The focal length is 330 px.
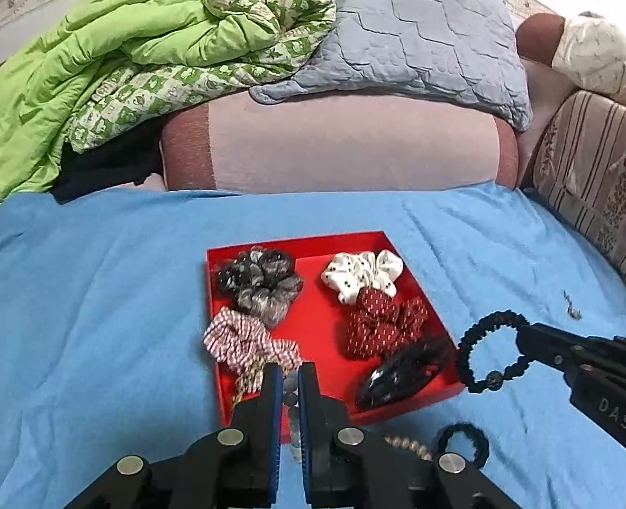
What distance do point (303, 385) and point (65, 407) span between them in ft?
0.958

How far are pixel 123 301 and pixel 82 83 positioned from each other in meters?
0.459

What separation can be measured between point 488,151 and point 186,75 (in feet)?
2.102

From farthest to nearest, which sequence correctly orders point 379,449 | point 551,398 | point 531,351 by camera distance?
point 551,398 → point 531,351 → point 379,449

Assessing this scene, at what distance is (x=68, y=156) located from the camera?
501 millimetres

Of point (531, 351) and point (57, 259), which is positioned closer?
point (531, 351)

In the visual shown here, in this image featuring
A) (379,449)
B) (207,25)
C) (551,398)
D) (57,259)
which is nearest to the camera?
(379,449)

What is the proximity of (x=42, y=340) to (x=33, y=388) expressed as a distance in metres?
0.067

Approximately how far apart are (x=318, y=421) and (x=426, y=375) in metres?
0.236

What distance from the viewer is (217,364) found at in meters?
0.264

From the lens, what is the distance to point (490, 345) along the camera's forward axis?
346mm

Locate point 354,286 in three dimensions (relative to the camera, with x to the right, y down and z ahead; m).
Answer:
(0.046, 0.035, 0.361)

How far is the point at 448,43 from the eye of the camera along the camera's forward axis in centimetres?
55.2

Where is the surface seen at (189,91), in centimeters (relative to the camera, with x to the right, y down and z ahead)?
(-20.9, -29.1, 49.0)

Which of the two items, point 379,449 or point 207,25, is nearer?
point 379,449

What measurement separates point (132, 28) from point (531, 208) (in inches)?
34.96

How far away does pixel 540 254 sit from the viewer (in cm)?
49.6

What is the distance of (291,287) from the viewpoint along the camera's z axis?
1.158 feet

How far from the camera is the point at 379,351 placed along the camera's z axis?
30.8cm

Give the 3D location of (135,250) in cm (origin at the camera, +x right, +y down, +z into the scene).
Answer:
(-25.4, -1.1, 42.0)

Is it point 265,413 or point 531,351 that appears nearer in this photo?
point 265,413

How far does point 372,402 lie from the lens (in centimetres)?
26.1

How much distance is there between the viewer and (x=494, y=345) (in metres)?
0.347
